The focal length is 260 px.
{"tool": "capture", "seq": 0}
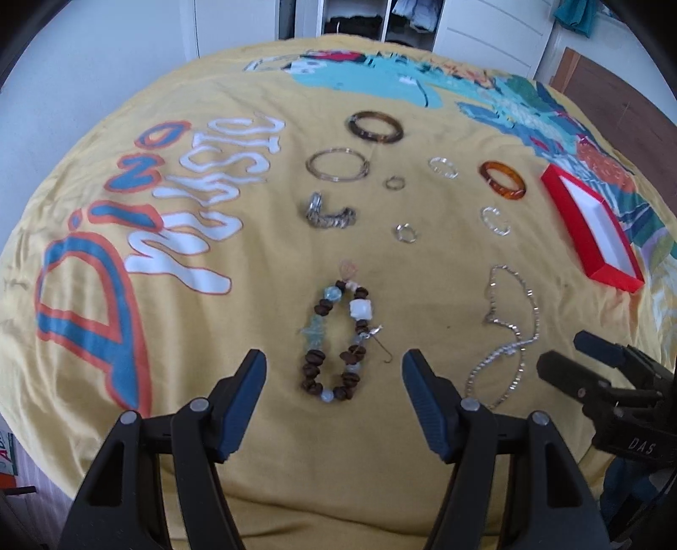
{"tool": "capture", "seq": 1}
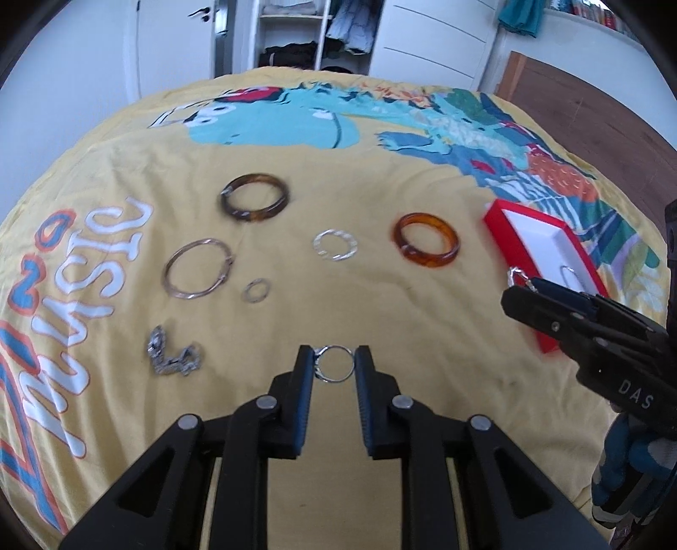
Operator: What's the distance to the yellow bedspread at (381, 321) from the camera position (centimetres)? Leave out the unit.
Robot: 20.0
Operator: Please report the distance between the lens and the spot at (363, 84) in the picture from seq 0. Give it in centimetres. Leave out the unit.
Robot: 40.0
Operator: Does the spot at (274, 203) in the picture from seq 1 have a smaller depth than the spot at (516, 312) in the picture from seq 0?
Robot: No.
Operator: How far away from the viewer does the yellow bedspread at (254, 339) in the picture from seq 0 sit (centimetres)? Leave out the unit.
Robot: 15.2
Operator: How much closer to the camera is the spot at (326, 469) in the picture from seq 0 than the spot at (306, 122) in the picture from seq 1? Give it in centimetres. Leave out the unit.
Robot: 29.9
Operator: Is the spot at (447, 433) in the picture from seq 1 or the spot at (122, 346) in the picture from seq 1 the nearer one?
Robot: spot at (447, 433) in the picture from seq 1
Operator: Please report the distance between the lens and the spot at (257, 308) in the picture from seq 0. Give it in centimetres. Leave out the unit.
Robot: 16.2
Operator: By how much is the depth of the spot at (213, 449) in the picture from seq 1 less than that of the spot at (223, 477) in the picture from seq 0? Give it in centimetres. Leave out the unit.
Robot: 4.8
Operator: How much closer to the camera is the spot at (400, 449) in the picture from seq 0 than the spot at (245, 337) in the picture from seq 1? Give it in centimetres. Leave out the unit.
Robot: 4.8
